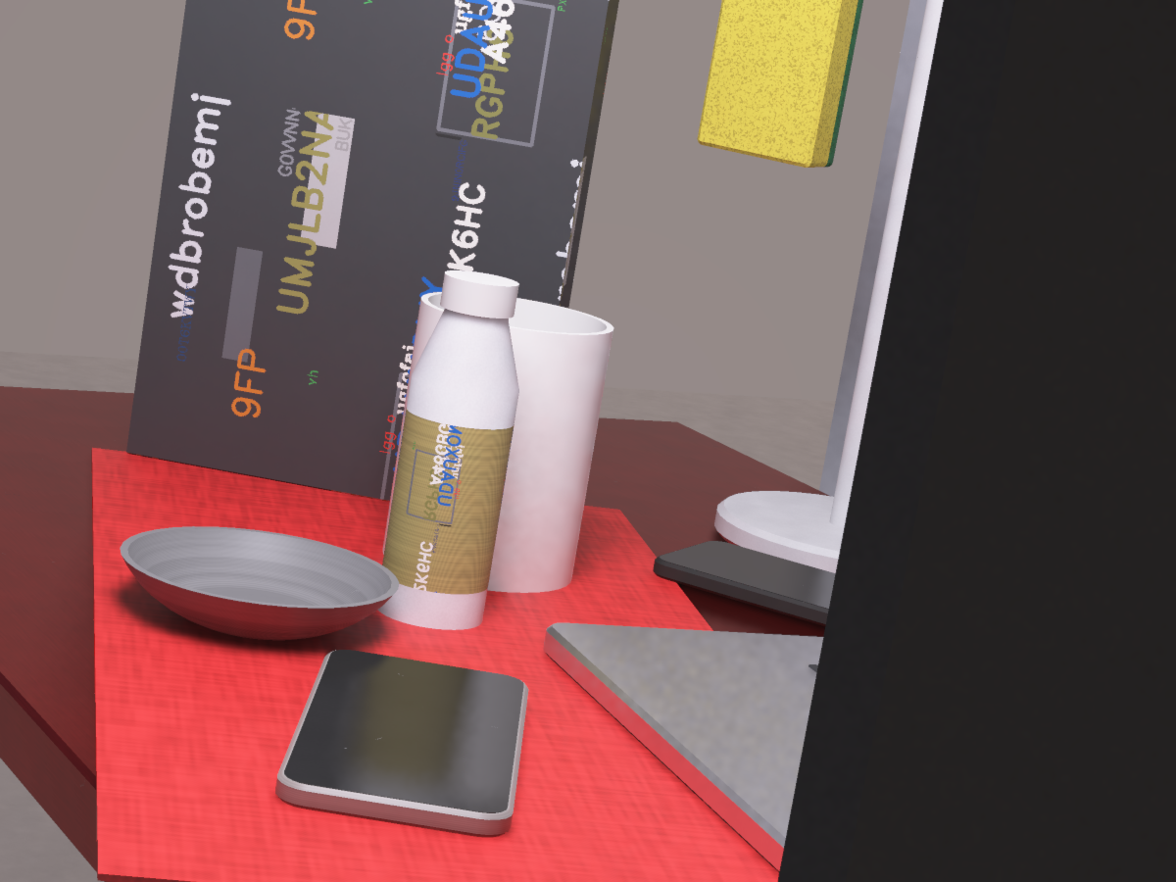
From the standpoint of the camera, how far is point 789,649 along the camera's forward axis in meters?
1.085

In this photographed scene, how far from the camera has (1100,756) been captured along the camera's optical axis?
506 mm

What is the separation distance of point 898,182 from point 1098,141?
833 millimetres

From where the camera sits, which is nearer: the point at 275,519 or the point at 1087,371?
the point at 1087,371

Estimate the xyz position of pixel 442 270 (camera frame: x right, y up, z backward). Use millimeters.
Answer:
(-68, 80, -1249)

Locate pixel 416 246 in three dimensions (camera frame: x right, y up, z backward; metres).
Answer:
(-0.080, 0.091, -1.248)

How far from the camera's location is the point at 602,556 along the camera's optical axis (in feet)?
4.059

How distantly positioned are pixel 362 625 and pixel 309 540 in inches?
1.95

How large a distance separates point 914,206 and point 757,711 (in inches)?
21.14

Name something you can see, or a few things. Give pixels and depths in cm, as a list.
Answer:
- bowl (258,579): 107.7 cm

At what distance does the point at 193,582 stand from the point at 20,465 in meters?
0.208

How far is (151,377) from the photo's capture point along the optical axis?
4.177 ft

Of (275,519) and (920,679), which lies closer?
(920,679)

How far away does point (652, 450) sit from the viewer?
4.950ft

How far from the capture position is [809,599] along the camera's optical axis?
1.187m

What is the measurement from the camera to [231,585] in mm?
1069

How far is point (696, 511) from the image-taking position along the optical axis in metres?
1.373

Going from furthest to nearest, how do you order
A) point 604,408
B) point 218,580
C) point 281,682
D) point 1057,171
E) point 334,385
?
1. point 604,408
2. point 334,385
3. point 218,580
4. point 281,682
5. point 1057,171
